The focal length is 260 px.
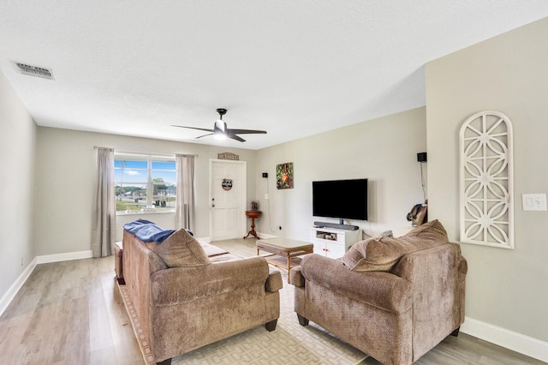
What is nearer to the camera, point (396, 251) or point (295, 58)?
point (396, 251)

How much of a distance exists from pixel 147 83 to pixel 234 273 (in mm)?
2317

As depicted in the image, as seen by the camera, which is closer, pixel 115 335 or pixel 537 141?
pixel 537 141

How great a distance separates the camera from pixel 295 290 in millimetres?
2414

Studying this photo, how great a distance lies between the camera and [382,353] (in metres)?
1.70

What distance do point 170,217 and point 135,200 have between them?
829 mm

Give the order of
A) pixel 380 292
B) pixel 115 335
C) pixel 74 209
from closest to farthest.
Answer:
pixel 380 292, pixel 115 335, pixel 74 209

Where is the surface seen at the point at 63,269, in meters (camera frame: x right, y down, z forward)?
(-3.45, 1.42, 4.27)

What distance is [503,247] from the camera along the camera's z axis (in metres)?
2.08

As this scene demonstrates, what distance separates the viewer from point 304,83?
2965 millimetres

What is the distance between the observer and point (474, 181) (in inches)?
88.2

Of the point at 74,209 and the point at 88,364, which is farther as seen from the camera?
the point at 74,209

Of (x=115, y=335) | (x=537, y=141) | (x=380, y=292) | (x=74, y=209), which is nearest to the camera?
(x=380, y=292)

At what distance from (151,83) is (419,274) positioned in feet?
10.4

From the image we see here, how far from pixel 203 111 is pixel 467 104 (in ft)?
10.7

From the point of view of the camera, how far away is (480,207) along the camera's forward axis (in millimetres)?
2211

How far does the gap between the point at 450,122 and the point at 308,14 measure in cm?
162

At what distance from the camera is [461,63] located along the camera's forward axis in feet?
7.64

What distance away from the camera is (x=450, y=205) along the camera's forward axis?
237 centimetres

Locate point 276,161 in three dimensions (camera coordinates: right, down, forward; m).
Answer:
(0.05, -0.53, 6.63)

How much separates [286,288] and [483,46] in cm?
323

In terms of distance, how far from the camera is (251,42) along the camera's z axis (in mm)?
2154

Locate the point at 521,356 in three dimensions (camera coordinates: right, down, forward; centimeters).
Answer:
(184, 130, 194)
